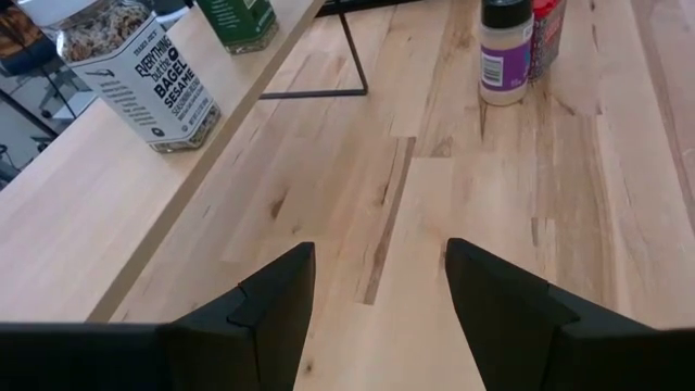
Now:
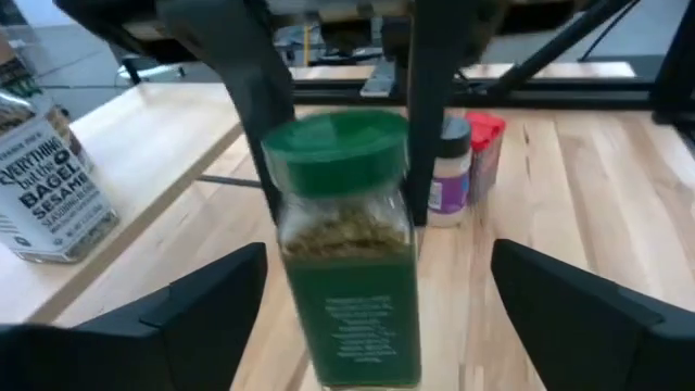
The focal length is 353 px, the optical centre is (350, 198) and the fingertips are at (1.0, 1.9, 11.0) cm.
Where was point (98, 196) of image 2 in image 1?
[203, 90]
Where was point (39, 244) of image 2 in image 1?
[171, 132]
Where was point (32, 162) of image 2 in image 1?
[155, 57]
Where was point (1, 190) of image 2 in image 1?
[141, 81]
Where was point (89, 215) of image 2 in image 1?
[201, 107]
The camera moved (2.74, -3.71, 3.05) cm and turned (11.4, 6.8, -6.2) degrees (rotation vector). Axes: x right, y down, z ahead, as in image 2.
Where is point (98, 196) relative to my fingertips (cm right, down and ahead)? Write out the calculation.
Match in image 1: (203, 90)
Lens distortion: small
With the camera's turn undone = (203, 90) rotated by (-11.4, -6.8, 6.2) degrees = (168, 142)
Parallax in x = 168 - 98 = 70 px
Pixels from centre = 168 - 350 = -182 px
Depth = (focal length · move right - pixels from centre · move ahead) / parallax = (353 · 2.74 - (-182) · 3.05) / 70 = (967.22 - (-555.1)) / 70 = 1522.32 / 70 = 21.7 cm
Right of the camera ≈ -15.7 cm
Down from the camera ≈ -0.2 cm
Offset = (right, down, depth) - fingertips = (-15.7, -0.2, 21.7) - (1.0, 1.9, 11.0) = (-16.7, -2.1, 10.7) cm
Between the fingers? no
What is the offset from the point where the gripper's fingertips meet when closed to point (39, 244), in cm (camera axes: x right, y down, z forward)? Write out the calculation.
Match in image 1: (171, 132)
Lens distortion: small
With the camera's turn undone = (171, 132) rotated by (-11.4, -6.8, 6.2) degrees = (125, 179)
Parallax in x = 125 - 39 = 86 px
Pixels from centre = 125 - 350 = -225 px
Depth = (focal length · move right - pixels from centre · move ahead) / parallax = (353 · 2.74 - (-225) · 3.05) / 86 = (967.22 - (-686.25)) / 86 = 1653.47 / 86 = 19.2 cm
Right of the camera ≈ -17.2 cm
Down from the camera ≈ 2.5 cm
Offset = (right, down, depth) - fingertips = (-17.2, 2.5, 19.2) - (1.0, 1.9, 11.0) = (-18.2, 0.6, 8.2) cm
Between the fingers? no
